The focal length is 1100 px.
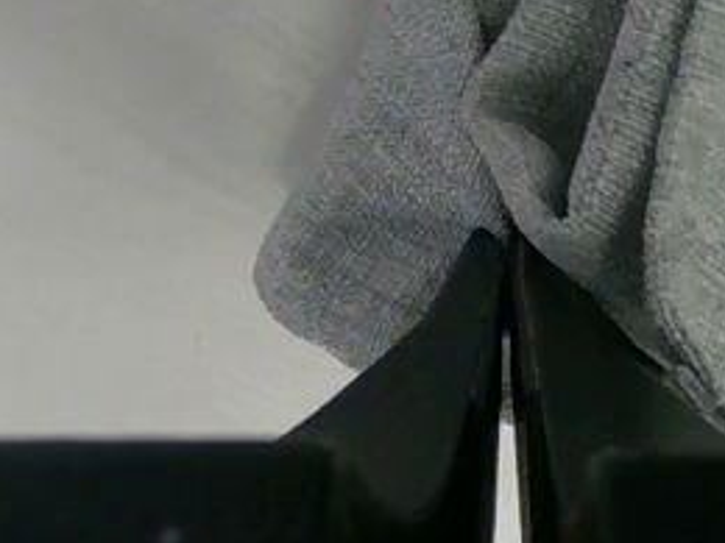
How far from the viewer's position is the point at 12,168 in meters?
0.19

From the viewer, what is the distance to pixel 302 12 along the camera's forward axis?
0.17 meters

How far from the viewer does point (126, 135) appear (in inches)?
7.16

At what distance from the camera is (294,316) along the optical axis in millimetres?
166

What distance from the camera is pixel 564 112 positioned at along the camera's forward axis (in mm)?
144

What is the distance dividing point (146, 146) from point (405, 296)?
54 mm

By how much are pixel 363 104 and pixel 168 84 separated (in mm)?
40

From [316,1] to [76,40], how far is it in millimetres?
38

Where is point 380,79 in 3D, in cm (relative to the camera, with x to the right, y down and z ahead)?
(0.3, -2.6, 15.0)

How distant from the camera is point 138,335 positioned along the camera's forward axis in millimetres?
204

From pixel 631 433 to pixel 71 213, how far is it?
130mm

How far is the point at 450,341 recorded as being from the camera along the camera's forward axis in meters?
0.11

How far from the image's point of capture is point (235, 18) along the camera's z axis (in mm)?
169

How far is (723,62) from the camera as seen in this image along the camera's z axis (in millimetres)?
135

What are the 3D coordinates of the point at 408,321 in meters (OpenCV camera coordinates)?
(0.007, 0.007, 0.156)

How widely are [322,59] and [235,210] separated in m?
0.03

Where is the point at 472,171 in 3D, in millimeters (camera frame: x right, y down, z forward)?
(15, -13, 145)

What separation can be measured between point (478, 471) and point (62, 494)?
1.69 inches
